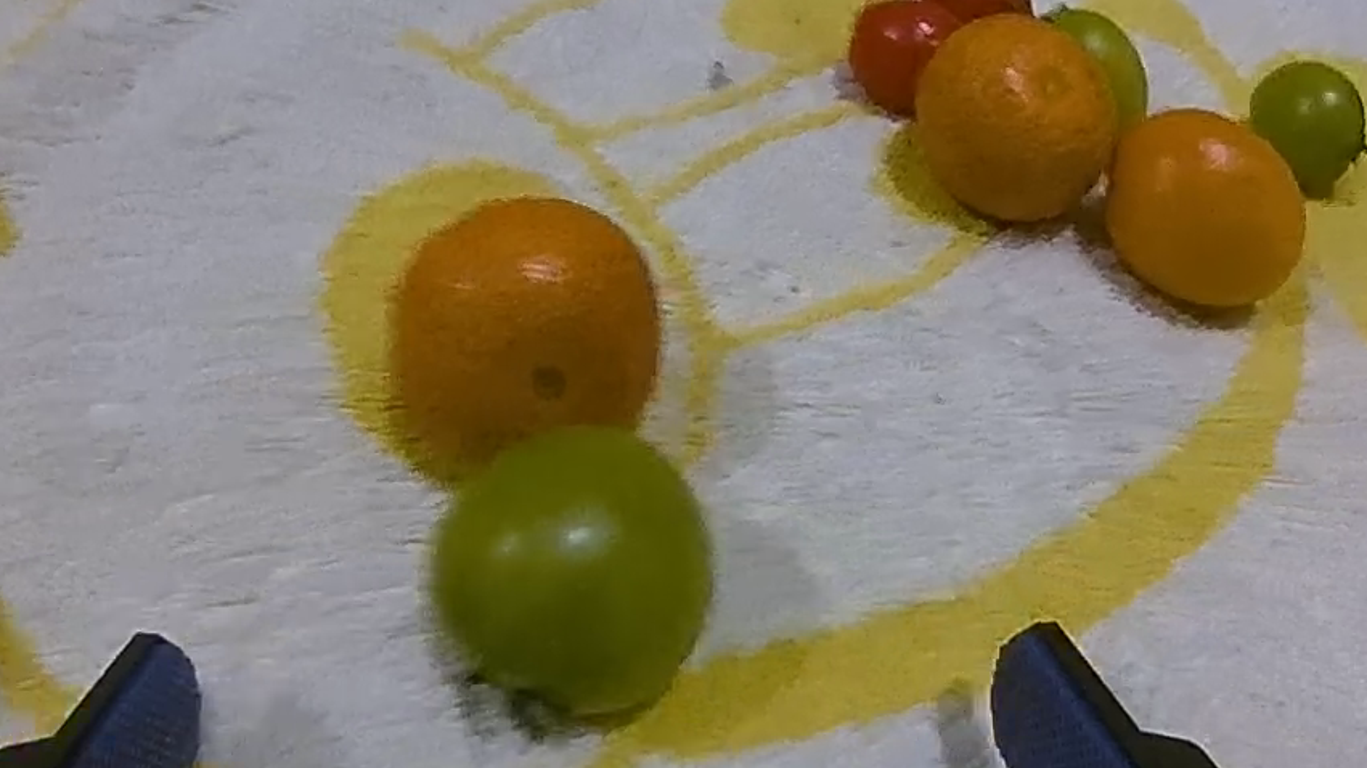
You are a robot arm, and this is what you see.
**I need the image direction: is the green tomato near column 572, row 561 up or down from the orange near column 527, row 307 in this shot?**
down

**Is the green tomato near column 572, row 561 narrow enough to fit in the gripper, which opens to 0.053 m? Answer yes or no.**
yes

